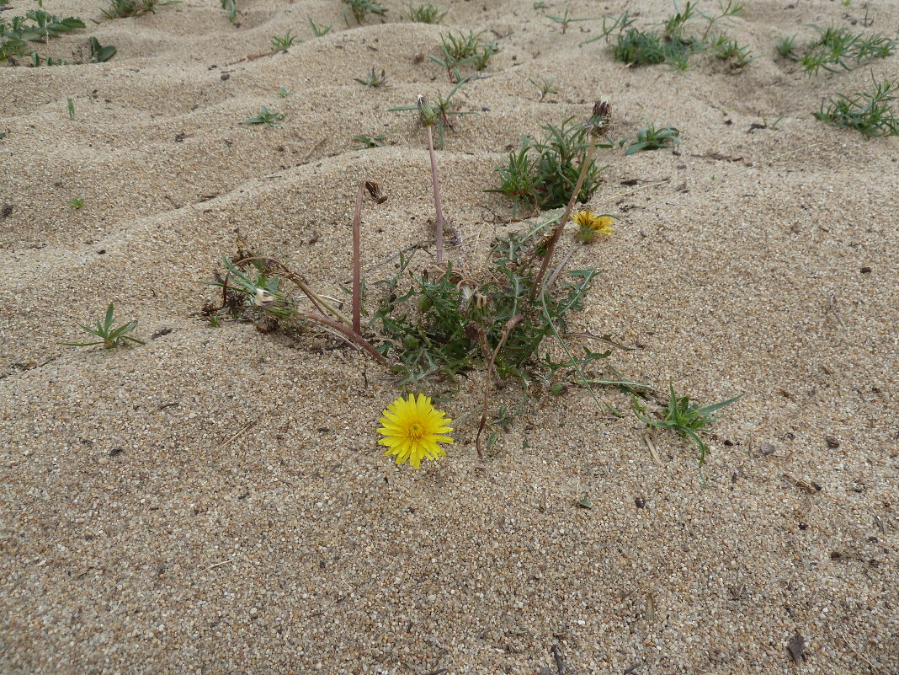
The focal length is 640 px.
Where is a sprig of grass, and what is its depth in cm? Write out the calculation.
Pixel: (549, 168)
Endpoints: (486, 190), (607, 144)
Span in the image = √((607 - 486)² + (190 - 144)²) = 129 px
Physical span ≈ 8.7 cm
Depth = focal length × physical span / span in the image = 640 × 8.7 / 129 = 43.2 cm
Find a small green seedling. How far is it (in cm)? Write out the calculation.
Pixel: (683, 418)
Endpoints: (633, 407), (711, 424)
Span in the image = √((711 - 633)² + (424 - 407)²) = 80 px
Physical span ≈ 3.9 cm
Depth = focal length × physical span / span in the image = 640 × 3.9 / 80 = 31.2 cm
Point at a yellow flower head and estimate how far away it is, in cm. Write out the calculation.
Pixel: (413, 431)
Endpoints: (383, 414), (451, 441)
Span in the image = √((451 - 383)² + (441 - 414)²) = 73 px
Physical span ≈ 3.3 cm
Depth = focal length × physical span / span in the image = 640 × 3.3 / 73 = 28.9 cm
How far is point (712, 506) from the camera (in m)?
0.290
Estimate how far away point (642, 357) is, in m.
0.343
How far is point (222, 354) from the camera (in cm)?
33.2
